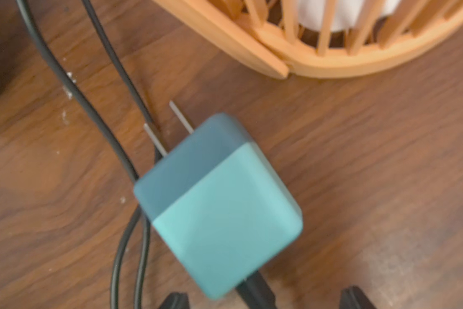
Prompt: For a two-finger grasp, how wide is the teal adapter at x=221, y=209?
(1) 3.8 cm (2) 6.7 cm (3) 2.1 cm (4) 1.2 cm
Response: (1) 3.8 cm

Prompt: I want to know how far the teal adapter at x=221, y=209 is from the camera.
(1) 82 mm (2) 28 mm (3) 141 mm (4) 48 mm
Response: (1) 82 mm

